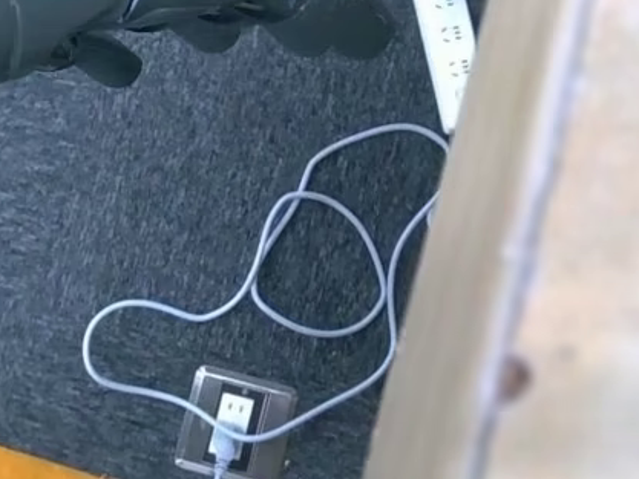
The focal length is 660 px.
Prompt: Please compute the straight-line distance between the spot at x=255, y=364 and the spot at x=89, y=175. In mm, please.
Response: Approximately 310mm.

Prompt: Range to the spot at x=357, y=328 in mm?
Response: Its depth is about 811mm.

Prompt: How far from the spot at x=370, y=254 is the spot at x=367, y=72 in mm?
Response: About 234mm, straight-line.

Prompt: How far is the spot at x=293, y=80 from me, looking through this camera in mm?
Response: 855mm or so.

Prompt: Taking 400mm as the threshold, is the spot at x=255, y=364 beyond it from the camera?
Response: Yes.

Prompt: Work out how far the spot at x=89, y=175 is from the camera's viewpoint. In mm, please.
Response: About 794mm.

Prompt: The spot at x=14, y=164 is how far from the spot at x=357, y=328 in mm?
Response: My estimate is 469mm.

Prompt: What distance is the spot at x=367, y=72 from the camera at in mm?
Response: The camera is 872mm from the spot at x=367, y=72.

